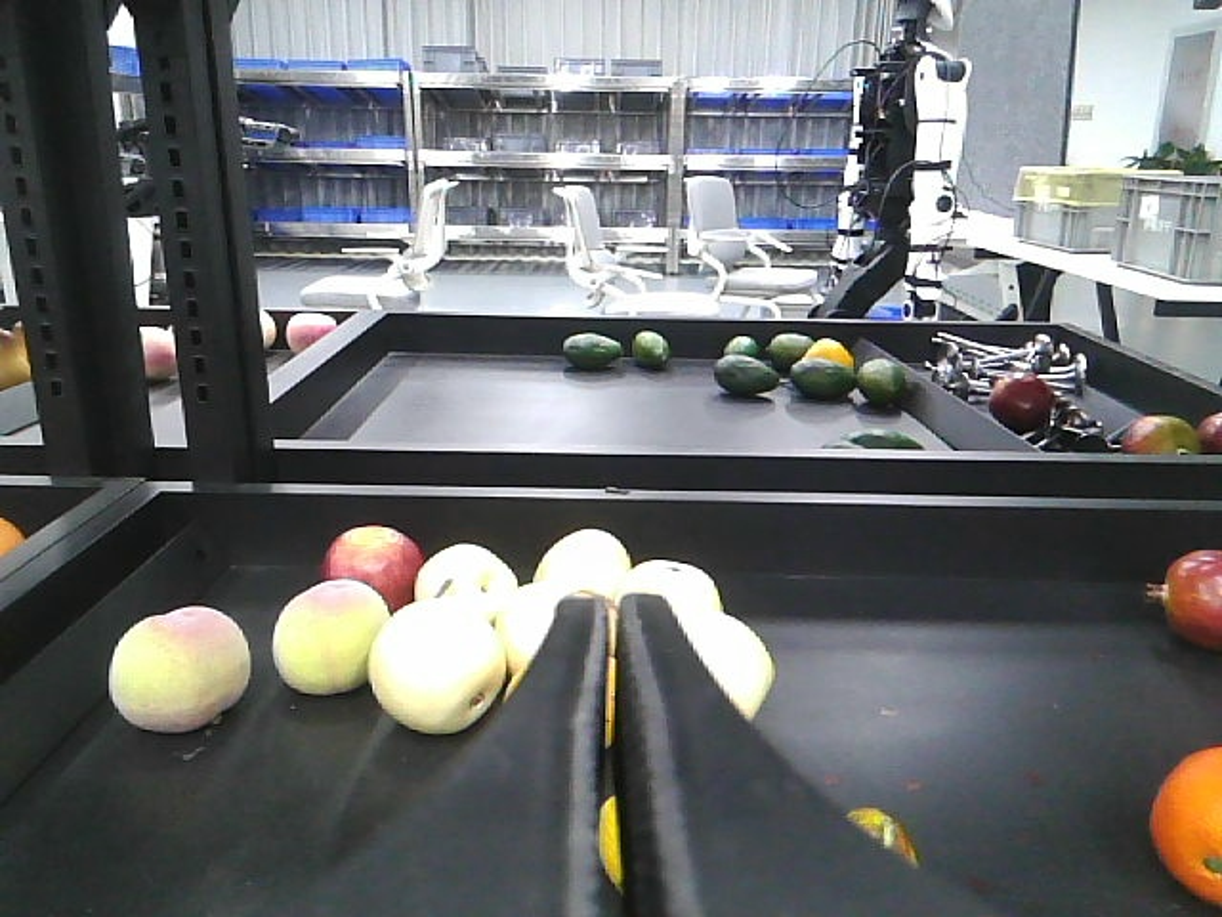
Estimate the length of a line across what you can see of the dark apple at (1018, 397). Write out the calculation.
Real span: about 7.7 cm
Edge pixels: (999, 379), (1044, 423)
Apparent span = sqrt((1044 - 999)^2 + (423 - 379)^2) = 63 px
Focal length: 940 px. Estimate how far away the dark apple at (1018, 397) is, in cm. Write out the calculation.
Depth = focal length * real span / apparent span = 940 * 7.7 / 63 = 114.9 cm
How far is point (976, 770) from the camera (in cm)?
57.0
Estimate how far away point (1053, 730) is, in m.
0.609
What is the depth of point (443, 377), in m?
1.419
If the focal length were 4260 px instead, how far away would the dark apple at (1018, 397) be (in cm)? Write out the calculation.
Depth = focal length * real span / apparent span = 4260 * 7.7 / 63 = 520.7 cm
